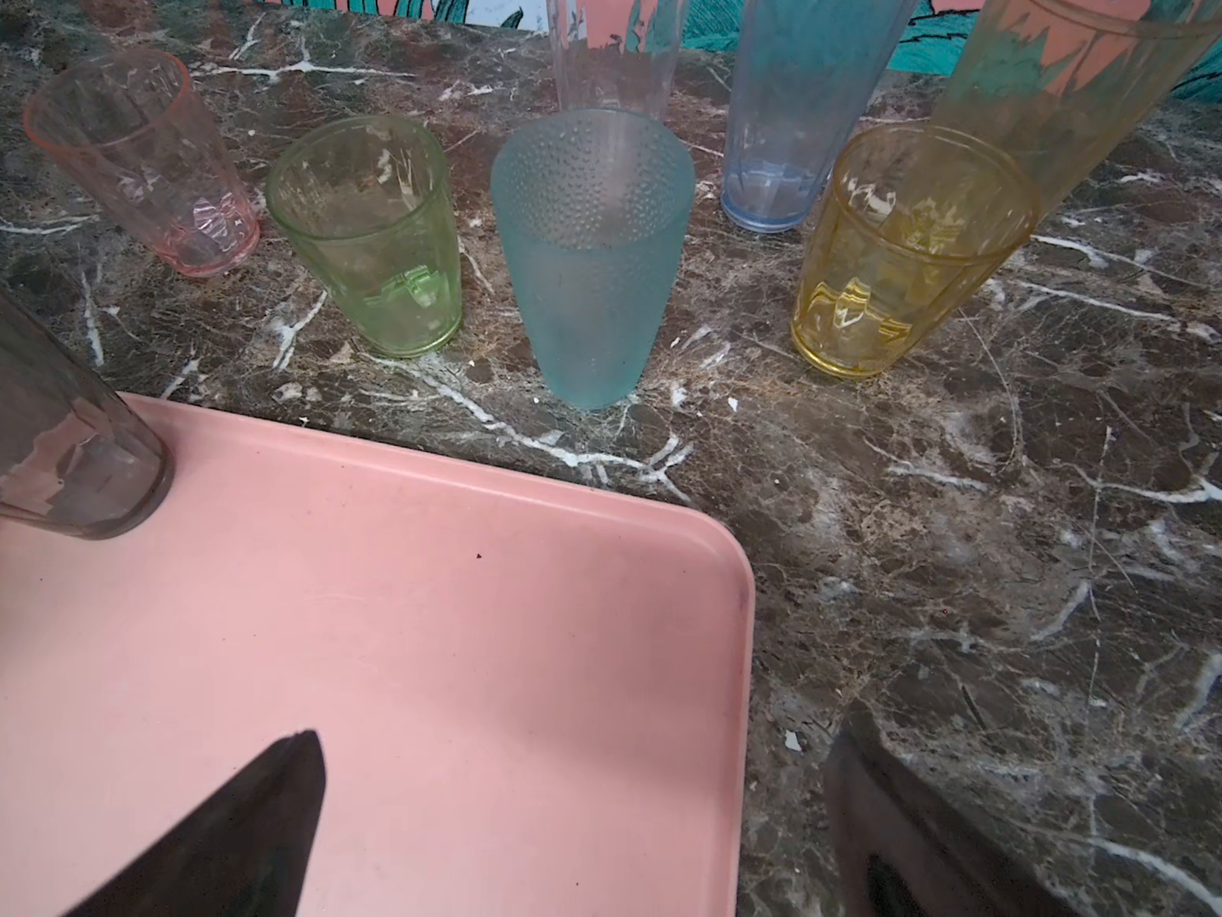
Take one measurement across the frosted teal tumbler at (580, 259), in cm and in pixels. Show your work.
Actual span ≈ 7.0 cm
Edges: (510, 273), (683, 240)
Span in pixels = √((683 − 510)² + (273 − 240)²) = 176 px
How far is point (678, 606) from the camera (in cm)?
24.2
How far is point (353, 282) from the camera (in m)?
0.251
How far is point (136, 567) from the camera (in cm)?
25.9
